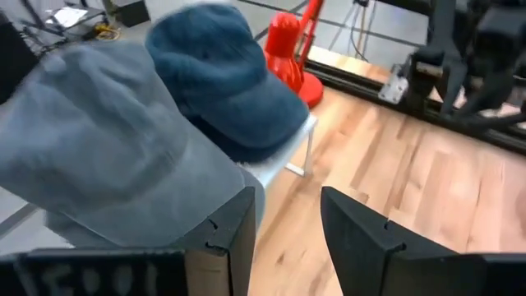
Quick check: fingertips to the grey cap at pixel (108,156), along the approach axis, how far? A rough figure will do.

10 cm along the approach axis.

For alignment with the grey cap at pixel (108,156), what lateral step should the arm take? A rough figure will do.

From here, 14 cm to the left.

